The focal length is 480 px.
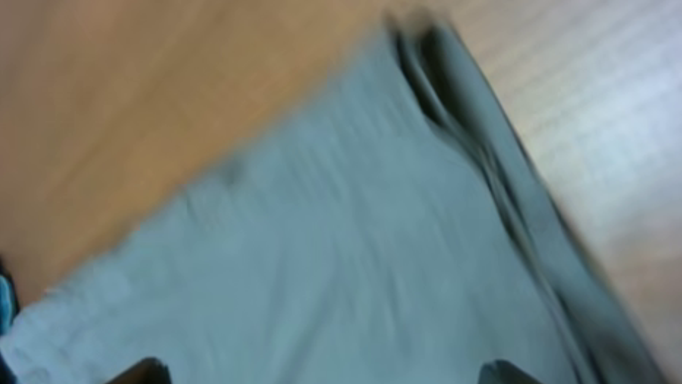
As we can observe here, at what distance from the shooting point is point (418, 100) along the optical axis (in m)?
0.226

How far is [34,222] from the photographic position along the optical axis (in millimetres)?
528

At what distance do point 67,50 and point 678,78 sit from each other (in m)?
0.474

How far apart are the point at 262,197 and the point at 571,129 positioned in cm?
17.8

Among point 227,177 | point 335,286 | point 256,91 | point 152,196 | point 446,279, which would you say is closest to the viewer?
point 446,279

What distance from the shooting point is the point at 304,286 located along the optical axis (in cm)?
28.0

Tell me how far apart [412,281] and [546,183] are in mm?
79

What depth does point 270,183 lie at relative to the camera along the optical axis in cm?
29.0

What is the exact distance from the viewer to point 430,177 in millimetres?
226

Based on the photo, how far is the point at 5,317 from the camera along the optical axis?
57.1 cm

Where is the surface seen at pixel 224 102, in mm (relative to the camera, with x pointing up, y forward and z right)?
(58, 312, -77)

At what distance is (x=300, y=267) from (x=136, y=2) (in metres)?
0.248

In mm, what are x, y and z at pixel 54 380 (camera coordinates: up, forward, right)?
(-200, 480, -304)

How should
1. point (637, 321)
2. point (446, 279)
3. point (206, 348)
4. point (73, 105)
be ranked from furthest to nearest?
point (73, 105) > point (206, 348) > point (446, 279) > point (637, 321)

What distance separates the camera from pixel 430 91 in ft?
0.728

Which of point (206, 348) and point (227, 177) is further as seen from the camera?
point (206, 348)

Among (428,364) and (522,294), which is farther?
(428,364)

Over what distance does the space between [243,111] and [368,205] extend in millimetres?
109

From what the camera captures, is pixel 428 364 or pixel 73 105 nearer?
pixel 428 364

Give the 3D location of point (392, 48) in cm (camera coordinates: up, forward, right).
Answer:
(6.9, 23.4, 2.5)

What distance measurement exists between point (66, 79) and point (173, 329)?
266 millimetres

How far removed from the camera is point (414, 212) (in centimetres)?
23.3

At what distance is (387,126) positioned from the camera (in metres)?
0.238
